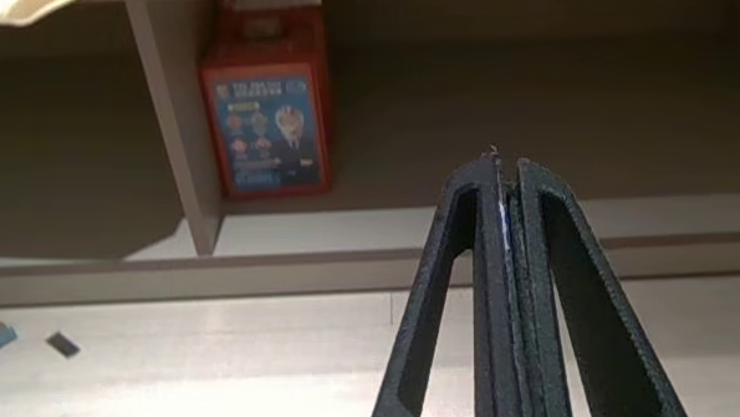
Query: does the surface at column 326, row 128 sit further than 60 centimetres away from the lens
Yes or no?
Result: Yes.
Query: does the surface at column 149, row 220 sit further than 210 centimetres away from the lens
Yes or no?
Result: No.
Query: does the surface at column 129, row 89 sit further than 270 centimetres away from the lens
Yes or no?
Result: No.
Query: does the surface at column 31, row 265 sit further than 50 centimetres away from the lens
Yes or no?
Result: Yes.
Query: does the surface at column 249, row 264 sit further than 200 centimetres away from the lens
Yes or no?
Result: No.
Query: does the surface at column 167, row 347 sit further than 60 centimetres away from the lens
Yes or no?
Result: Yes.
